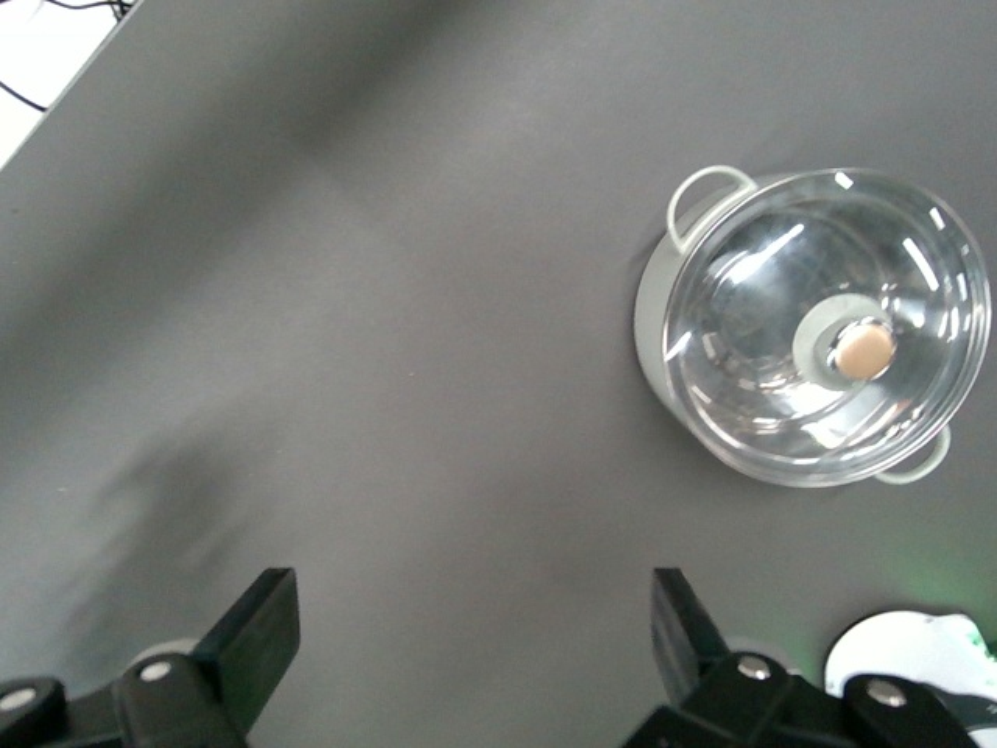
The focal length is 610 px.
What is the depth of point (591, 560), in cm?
63.8
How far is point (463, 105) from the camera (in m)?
0.542
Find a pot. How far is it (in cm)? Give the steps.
Position in the image: (812, 315)
Edge pixels: (808, 485), (815, 172)
Apparent size = sqrt((815 - 808)^2 + (485 - 172)^2) = 313 px
True size: about 22.9 cm
Depth = focal length * true size / apparent size = 610 * 22.9 / 313 = 44.6 cm
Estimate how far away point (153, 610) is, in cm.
67.4
